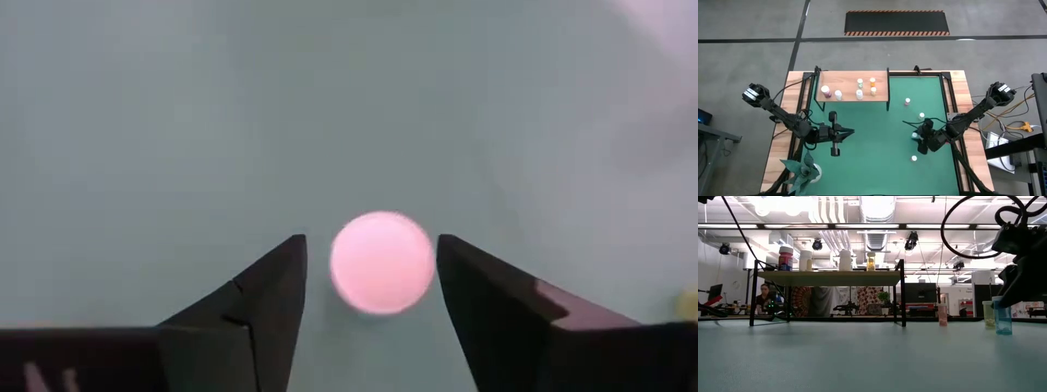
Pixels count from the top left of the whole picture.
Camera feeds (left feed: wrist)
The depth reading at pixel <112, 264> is sixteen centimetres.
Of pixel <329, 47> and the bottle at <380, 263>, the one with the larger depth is pixel <329, 47>.
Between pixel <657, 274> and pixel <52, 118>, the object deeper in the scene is pixel <52, 118>.
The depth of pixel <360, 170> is seventeen centimetres.
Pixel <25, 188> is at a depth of seventeen centimetres.
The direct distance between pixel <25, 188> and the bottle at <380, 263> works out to nineteen centimetres.
